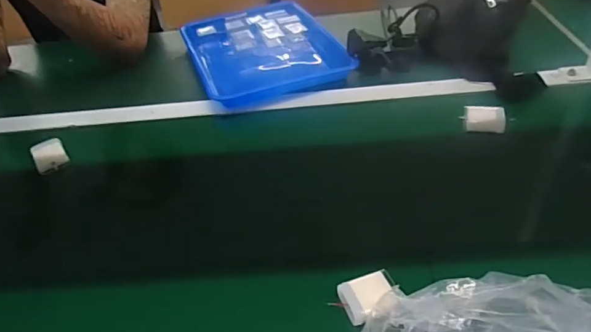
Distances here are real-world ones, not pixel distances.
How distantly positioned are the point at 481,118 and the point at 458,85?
111mm

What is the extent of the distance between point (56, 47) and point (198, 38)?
1.101 ft

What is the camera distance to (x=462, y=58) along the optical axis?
0.747m

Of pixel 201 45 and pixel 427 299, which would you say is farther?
pixel 201 45

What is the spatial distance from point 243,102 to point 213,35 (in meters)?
0.240

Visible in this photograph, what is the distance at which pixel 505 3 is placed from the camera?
2.595 ft

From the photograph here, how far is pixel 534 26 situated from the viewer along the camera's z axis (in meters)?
0.844

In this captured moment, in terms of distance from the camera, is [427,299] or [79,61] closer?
[427,299]

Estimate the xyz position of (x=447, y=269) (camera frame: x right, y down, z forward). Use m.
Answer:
(0.274, 0.187, 0.825)

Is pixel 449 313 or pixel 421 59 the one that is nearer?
pixel 449 313

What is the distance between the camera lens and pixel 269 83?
0.746 meters

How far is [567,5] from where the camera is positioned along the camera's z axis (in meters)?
0.899

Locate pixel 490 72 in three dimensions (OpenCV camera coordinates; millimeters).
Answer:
(298, -142, 711)

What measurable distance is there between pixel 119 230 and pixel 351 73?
0.506 meters

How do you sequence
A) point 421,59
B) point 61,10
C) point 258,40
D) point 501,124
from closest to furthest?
1. point 501,124
2. point 61,10
3. point 421,59
4. point 258,40

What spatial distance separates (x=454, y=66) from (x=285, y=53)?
0.982 feet

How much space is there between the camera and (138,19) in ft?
2.753

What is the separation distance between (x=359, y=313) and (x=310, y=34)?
1.972 feet

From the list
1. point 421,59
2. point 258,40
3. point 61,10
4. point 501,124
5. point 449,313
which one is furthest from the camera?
point 258,40

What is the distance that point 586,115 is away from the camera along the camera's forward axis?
724 millimetres

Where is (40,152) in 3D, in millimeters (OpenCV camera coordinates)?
(-357, -18, 638)

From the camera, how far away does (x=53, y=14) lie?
0.681 metres

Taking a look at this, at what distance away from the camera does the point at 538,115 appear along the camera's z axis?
0.716 metres
